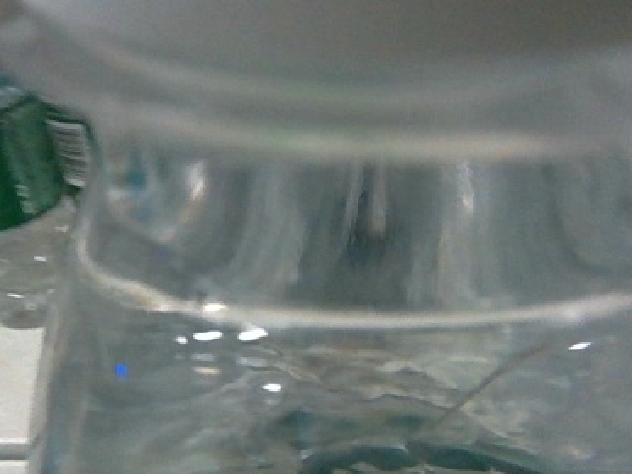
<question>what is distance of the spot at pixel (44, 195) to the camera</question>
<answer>30.6 centimetres.</answer>
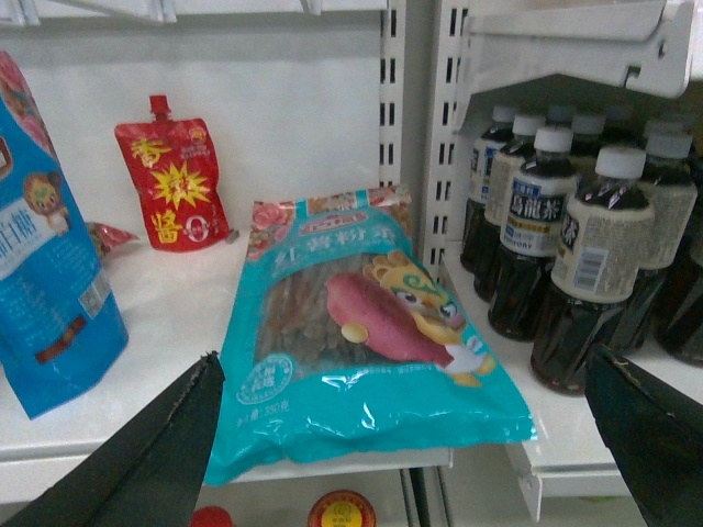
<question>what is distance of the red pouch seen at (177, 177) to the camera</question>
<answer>49.7 centimetres.</answer>
